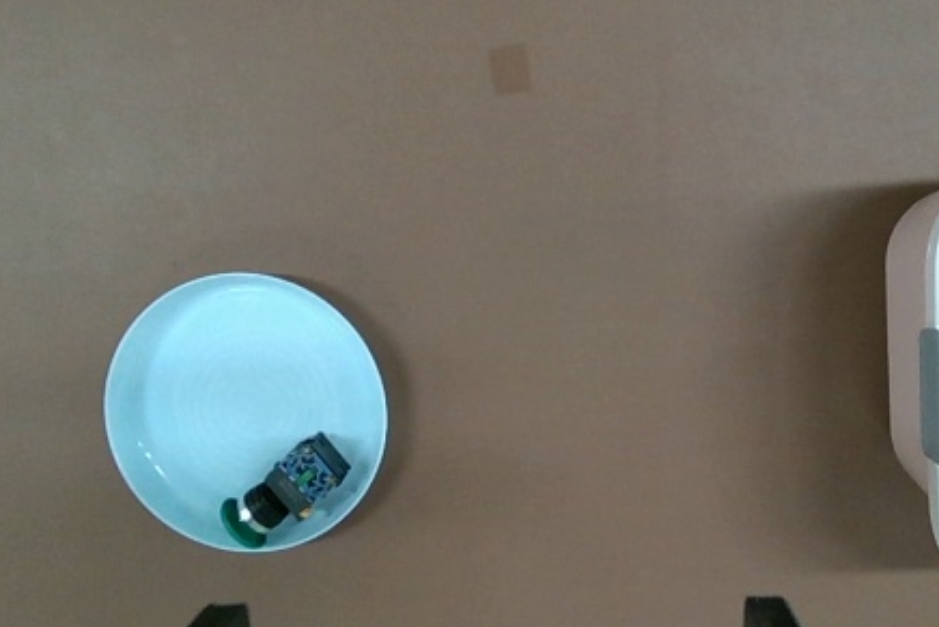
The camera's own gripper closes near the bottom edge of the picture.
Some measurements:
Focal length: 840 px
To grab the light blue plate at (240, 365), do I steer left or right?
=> That's left.
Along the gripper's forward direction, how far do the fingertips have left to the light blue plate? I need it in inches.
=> 15.2 inches ahead.
